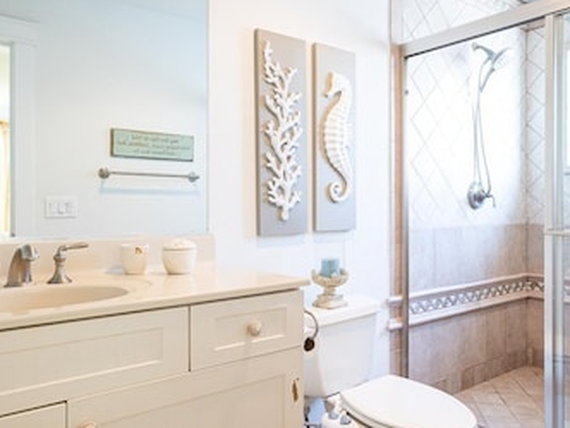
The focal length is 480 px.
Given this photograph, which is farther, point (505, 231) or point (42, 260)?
point (505, 231)

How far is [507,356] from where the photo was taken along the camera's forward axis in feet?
8.97

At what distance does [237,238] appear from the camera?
1.75m

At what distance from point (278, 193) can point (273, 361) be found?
76cm

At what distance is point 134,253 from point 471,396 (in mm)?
1927

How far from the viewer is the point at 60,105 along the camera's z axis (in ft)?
4.75

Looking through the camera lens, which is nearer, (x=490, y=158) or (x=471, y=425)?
(x=471, y=425)

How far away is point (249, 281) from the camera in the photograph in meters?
1.23

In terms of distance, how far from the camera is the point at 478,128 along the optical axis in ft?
8.71

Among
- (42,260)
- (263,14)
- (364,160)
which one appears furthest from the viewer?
(364,160)

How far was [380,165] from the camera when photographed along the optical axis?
7.19 ft

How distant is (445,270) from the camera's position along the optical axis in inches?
96.7

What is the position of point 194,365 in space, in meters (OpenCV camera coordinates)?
(-0.19, 0.33, 1.07)

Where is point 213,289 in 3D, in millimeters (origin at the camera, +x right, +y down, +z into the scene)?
(-159, 173, 1114)

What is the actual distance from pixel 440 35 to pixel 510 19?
0.31 m

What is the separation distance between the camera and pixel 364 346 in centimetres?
176

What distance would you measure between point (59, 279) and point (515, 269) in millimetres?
2506

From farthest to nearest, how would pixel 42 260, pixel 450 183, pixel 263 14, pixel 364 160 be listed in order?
pixel 450 183 → pixel 364 160 → pixel 263 14 → pixel 42 260

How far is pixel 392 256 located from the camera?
2.24 meters

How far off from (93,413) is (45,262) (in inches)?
23.1

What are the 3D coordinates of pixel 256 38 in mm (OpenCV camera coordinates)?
(-97, -644, 1775)

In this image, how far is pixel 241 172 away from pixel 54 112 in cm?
62

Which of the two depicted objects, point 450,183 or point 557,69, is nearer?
point 557,69
